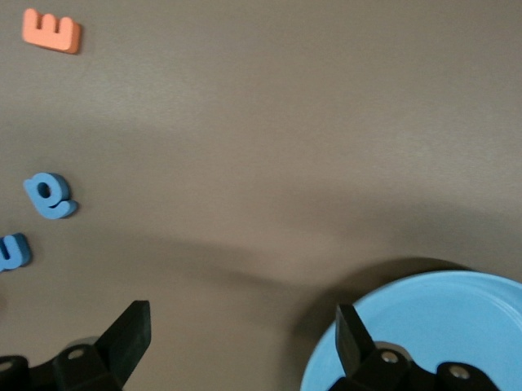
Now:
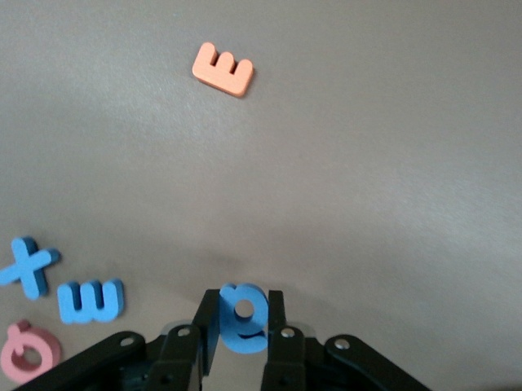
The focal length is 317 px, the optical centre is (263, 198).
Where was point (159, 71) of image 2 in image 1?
out of view
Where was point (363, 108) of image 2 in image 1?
[183, 39]
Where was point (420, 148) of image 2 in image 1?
[243, 64]
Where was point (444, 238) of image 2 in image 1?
[285, 141]
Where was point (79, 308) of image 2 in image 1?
out of view
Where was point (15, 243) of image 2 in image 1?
out of view
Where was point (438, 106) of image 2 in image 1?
[250, 21]
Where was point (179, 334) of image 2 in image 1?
on the gripper
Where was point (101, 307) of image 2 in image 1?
[9, 258]
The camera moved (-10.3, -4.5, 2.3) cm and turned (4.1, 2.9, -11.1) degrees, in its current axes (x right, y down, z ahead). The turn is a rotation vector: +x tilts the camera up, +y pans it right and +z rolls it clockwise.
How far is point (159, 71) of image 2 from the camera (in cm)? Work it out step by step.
Same point in image 1: out of view, so can't triangulate
Estimated depth ≈ 18.6 cm
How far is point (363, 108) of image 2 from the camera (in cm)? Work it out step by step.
Same point in image 1: (183, 39)
Lens distortion: small
With the camera's turn undone = (183, 39) rotated by (-4.1, -2.9, 11.1) degrees = (198, 51)
Parallax in x = 198 - 363 = -165 px
Pixels from centre = 198 - 263 = -65 px
Depth = (focal length * move right - pixels from centre * move ahead) / parallax = (317 * (-10.3) - (-65) * 2.3) / (-165) = (-3265.1 - (-149.5)) / (-165) = -3115.6 / (-165) = 18.9 cm
